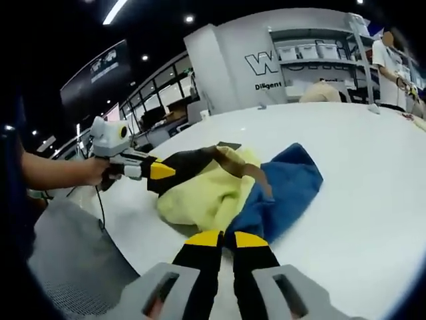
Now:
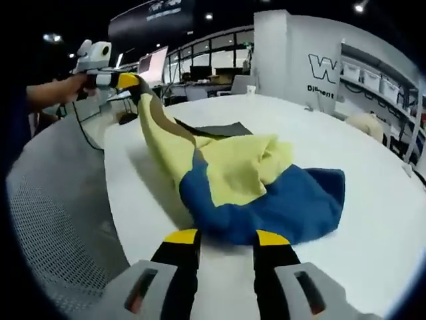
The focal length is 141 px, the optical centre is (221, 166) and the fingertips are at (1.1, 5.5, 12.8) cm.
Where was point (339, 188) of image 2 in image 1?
[304, 155]
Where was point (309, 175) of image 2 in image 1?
[276, 162]
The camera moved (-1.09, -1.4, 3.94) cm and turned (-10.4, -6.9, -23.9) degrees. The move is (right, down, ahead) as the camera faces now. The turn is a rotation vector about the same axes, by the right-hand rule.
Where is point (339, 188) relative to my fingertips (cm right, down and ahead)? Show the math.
In image 1: (304, 155)
Lens distortion: too large to triangulate
Depth ≈ 16.2 cm
Right of the camera ≈ 18.7 cm
Down from the camera ≈ 3.4 cm
Offset = (right, down, depth) − fingertips = (18.7, 3.4, 16.2) − (1.1, 5.5, 12.8) = (17.6, -2.1, 3.4) cm
Is that point where the fingertips would close? no
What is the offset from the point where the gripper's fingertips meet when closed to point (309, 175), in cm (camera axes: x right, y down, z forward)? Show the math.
In image 1: (276, 162)
Lens distortion: too large to triangulate
Depth ≈ 18.6 cm
Right of the camera ≈ 13.5 cm
Down from the camera ≈ 1.2 cm
Offset = (right, down, depth) − fingertips = (13.5, 1.2, 18.6) − (1.1, 5.5, 12.8) = (12.4, -4.3, 5.8) cm
Is that point where the fingertips would close? no
